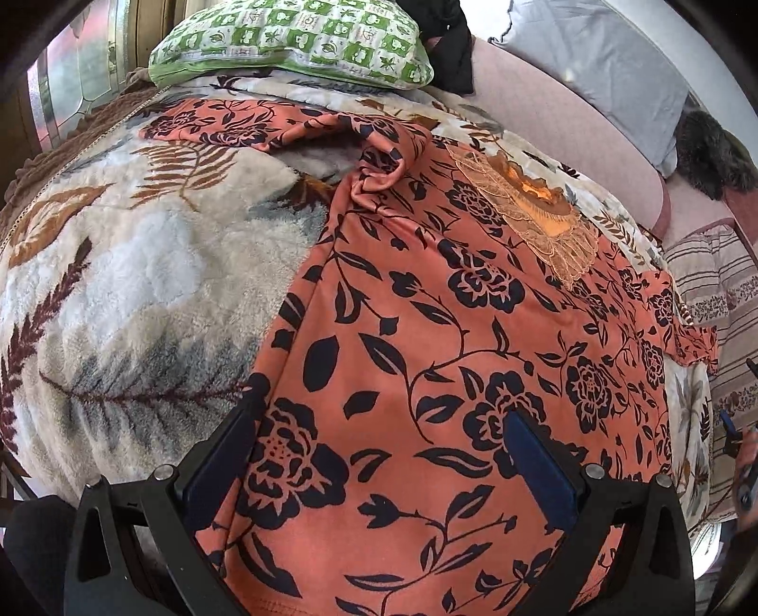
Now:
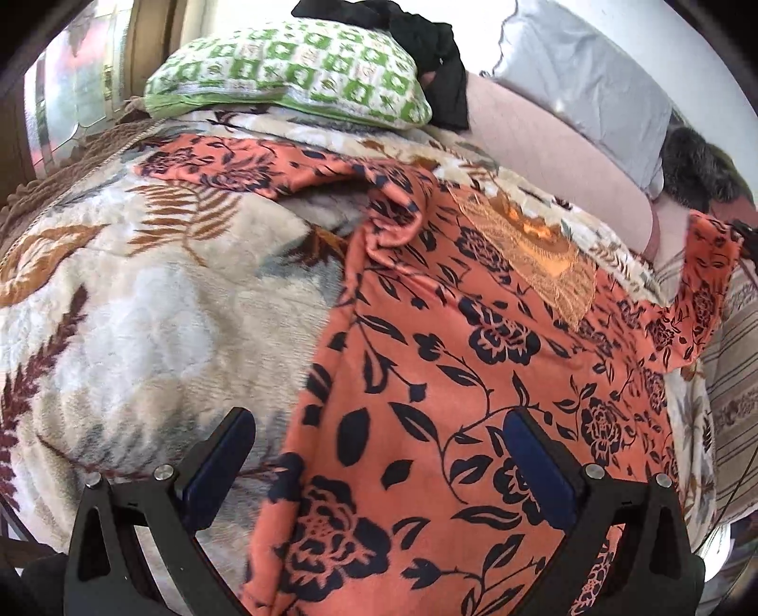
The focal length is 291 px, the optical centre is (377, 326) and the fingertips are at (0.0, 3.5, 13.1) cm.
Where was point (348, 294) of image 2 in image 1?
[328, 233]
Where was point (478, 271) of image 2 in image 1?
[468, 221]
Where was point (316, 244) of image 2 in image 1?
[304, 190]
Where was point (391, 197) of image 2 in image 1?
[376, 146]
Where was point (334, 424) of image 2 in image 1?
[303, 350]
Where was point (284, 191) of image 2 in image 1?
[276, 143]
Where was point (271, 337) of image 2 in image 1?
[252, 270]
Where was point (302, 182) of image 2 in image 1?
[293, 134]
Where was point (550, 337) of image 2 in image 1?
[538, 289]
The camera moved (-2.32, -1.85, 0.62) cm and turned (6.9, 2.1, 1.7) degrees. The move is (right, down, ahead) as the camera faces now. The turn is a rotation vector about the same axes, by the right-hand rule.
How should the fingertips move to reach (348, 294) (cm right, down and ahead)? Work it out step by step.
Same point in image 1: (328, 233)
Lens distortion: small
Corrected for the turn = (328, 233) rotated by (-6.9, -2.1, -1.7) degrees = (316, 271)
Disparity in x = 316 - 348 = -32 px
Pixels from centre = 316 - 377 = -61 px
Depth = (focal length × move right - pixels from centre × move ahead) / disparity = (291 × (-2.32) - (-61) × 0.62) / (-32) = (-675.12 - (-37.82)) / (-32) = -637.3 / (-32) = 19.9 cm
Right of the camera = (x - centre x) × depth / focal length = (348 - 377) × 19.9 / 291 = -2.0 cm
Down from the camera = (y - centre y) × depth / focal length = (294 - 326) × 19.9 / 291 = -2.2 cm
From the fingertips = (right, down, depth) - fingertips = (-2.0, -2.2, 19.9) - (0.0, 3.5, 13.1) = (-2.0, -5.7, 6.8) cm
Would the fingertips close on that exact spot? no
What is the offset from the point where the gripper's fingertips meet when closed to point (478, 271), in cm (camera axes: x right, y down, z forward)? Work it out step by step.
Same point in image 1: (468, 221)
Lens distortion: small
Corrected for the turn = (468, 221) rotated by (-6.9, -2.1, -1.7) degrees = (451, 258)
Disparity in x = 451 - 478 = -27 px
Pixels from centre = 451 - 377 = 74 px
Depth = (focal length × move right - pixels from centre × move ahead) / disparity = (291 × (-2.32) - 74 × 0.62) / (-27) = (-675.12 - 45.88) / (-27) = -721 / (-27) = 26.7 cm
Right of the camera ≈ 9.8 cm
Down from the camera ≈ -5.4 cm
From the fingertips = (right, down, depth) - fingertips = (9.8, -5.4, 26.7) - (0.0, 3.5, 13.1) = (9.8, -8.9, 13.6) cm
Would the fingertips close on that exact spot? no
